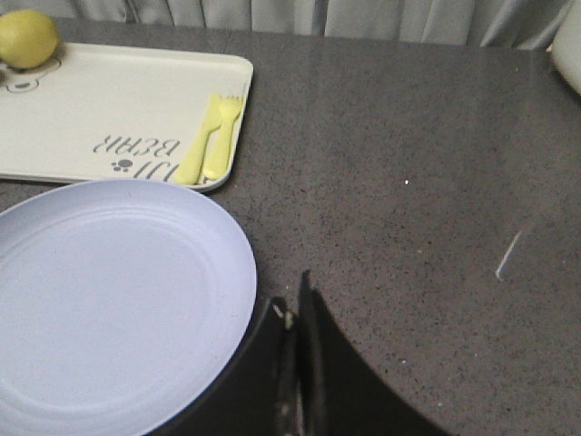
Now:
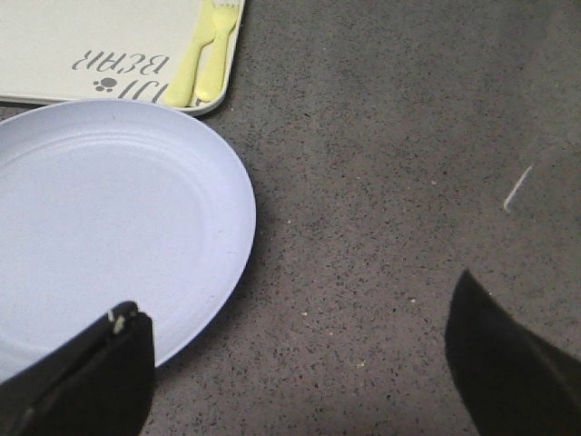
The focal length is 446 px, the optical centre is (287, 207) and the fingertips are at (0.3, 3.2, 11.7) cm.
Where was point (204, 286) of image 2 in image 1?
[208, 348]
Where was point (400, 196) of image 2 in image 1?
[389, 264]
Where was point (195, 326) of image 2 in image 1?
[199, 385]
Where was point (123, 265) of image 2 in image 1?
[134, 329]
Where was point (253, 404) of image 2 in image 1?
out of view
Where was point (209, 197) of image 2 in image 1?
[213, 265]
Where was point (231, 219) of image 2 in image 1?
[234, 285]
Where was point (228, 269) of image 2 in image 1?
[230, 332]
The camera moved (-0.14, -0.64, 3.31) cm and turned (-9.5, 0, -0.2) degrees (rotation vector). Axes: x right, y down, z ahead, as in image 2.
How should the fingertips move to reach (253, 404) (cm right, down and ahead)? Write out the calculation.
In image 1: out of view, so can't triangulate
Depth by eye ≈ 25.4 cm
Right of the camera = (x - centre x) * depth / focal length = (253 - 287) * 25.4 / 446 = -1.9 cm
Down from the camera = (y - centre y) * depth / focal length = (404 - 207) * 25.4 / 446 = 11.2 cm
From the fingertips = (right, down, depth) - fingertips = (-1.9, 11.2, 25.4) - (0.3, 3.2, 11.7) = (-2.2, 8.0, 13.7) cm
Between the fingers? no
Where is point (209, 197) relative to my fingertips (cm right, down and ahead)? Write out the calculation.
In image 1: (213, 265)
Lens distortion: small
Without the rotation = (213, 265) rotated by (9.5, 0, 0.2) degrees = (213, 190)
Disparity in y = 190 - 197 = -7 px, too small to triangulate
Depth by eye ≈ 32.5 cm
Right of the camera = (x - centre x) * depth / focal length = (209 - 287) * 32.5 / 446 = -5.7 cm
Down from the camera = (y - centre y) * depth / focal length = (197 - 207) * 32.5 / 446 = -0.7 cm
From the fingertips = (right, down, depth) - fingertips = (-5.7, -0.7, 32.5) - (0.3, 3.2, 11.7) = (-6.0, -3.9, 20.8) cm
Between the fingers? no
